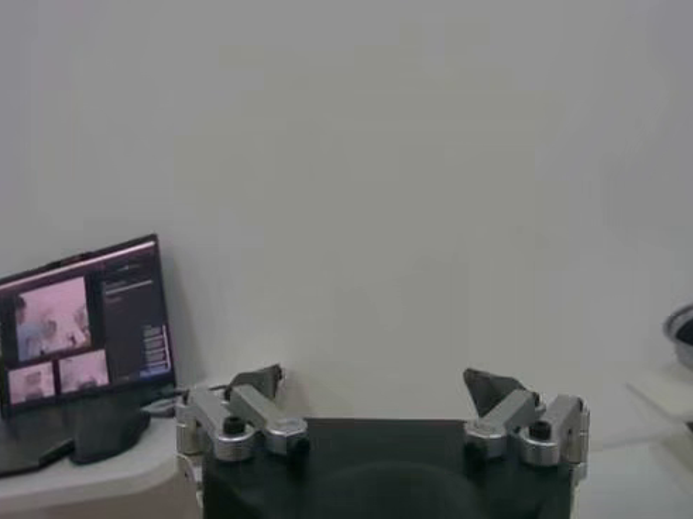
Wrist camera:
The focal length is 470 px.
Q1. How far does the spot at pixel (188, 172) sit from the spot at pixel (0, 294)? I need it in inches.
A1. Straight line: 17.5 in.

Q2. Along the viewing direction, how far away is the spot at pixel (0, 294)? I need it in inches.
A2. The depth is 34.4 in.

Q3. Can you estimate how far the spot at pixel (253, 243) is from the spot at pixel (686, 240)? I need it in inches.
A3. That's roughly 24.6 in.

